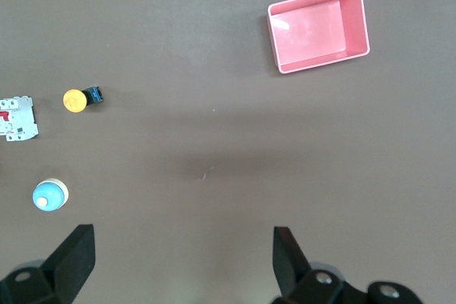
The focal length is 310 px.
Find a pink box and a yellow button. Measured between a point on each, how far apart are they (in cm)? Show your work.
Pink box: pixel (318, 29), depth ≈ 53.6 cm
Yellow button: pixel (75, 98), depth ≈ 50.5 cm
Gap in the image plane ≈ 43.5 cm
Depth gap = 53.6 − 50.5 = 3.1 cm
Distance = √(gap in the image plane² + depth gap²) = √(43.5² + 3.1²) = 43.6 cm
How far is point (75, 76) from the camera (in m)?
0.574
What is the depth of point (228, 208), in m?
0.617
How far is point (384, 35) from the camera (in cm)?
53.5
